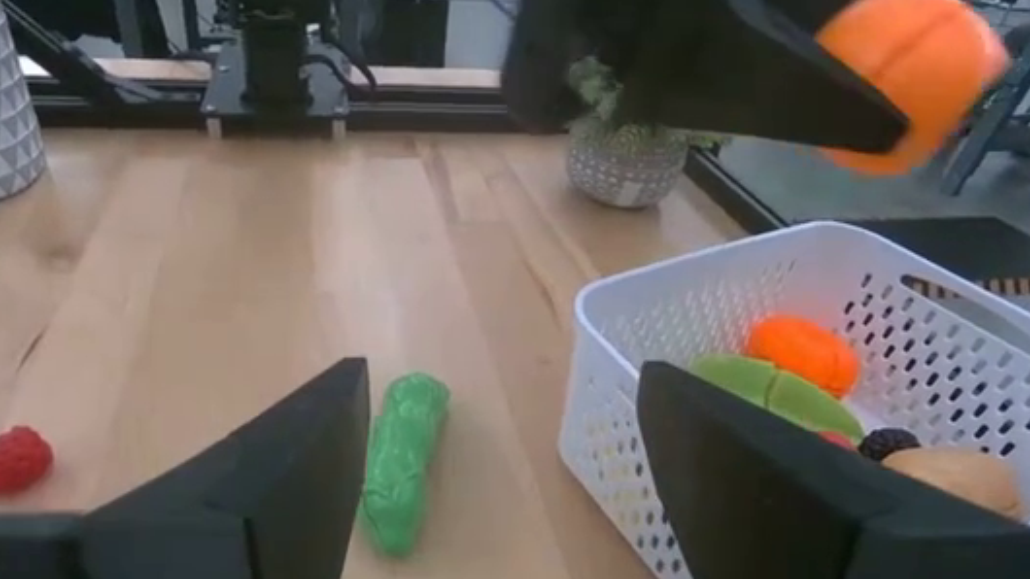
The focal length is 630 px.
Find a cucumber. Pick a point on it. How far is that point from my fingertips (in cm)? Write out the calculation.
Where the fingertips would meet: pixel (504, 401), depth ≈ 10.9 cm
Cucumber: pixel (409, 424), depth ≈ 27.4 cm
Forward = object depth - fingertip depth = 27.4 - 10.9 = 16.5 cm
Right of the fingertips ≈ -2.5 cm
Down from the fingertips ≈ 3.8 cm
Total distance = √(forward² + right² + down²) = √(16.5² + (-2.5)² + 3.8²) = 17.1 cm
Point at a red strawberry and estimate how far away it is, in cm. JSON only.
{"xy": [14, 465], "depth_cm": 25.2}
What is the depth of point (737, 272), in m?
0.31
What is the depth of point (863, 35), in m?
0.18
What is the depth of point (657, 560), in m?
0.25
